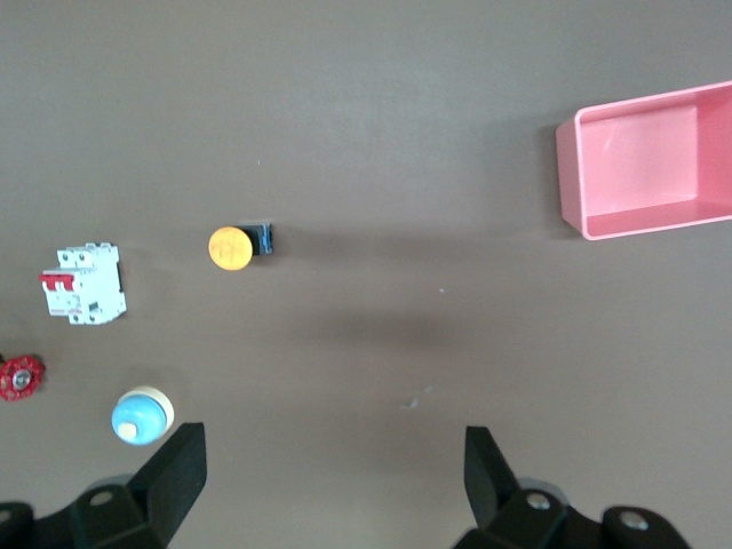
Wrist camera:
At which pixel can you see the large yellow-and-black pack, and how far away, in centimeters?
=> Large yellow-and-black pack not visible
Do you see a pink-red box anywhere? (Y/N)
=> Y
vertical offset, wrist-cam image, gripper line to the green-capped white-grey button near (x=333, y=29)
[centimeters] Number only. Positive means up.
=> Green-capped white-grey button not found
